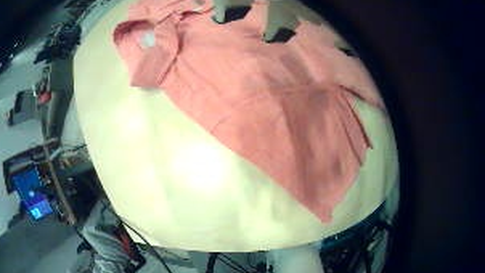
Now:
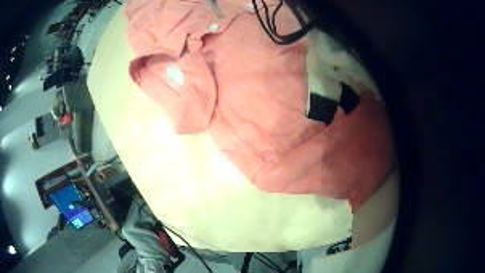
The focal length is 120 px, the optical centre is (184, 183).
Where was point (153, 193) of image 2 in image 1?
[114, 180]
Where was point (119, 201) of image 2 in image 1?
[81, 194]
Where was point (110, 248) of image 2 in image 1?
[68, 245]
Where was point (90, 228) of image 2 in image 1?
[49, 221]
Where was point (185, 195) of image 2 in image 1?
[145, 179]
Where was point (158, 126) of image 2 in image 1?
[128, 96]
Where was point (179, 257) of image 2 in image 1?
[140, 261]
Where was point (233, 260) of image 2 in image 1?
[196, 263]
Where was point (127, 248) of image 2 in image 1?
[85, 246]
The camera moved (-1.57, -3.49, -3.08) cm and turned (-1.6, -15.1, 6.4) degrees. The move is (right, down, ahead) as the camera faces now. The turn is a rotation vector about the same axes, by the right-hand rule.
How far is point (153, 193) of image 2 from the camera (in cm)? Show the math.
Same point in image 1: (114, 180)
Lens distortion: too large to triangulate
Estimated depth ≈ 34.1 cm
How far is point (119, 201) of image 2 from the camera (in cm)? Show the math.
Same point in image 1: (81, 194)
Lens distortion: too large to triangulate
Estimated depth ≈ 176.7 cm
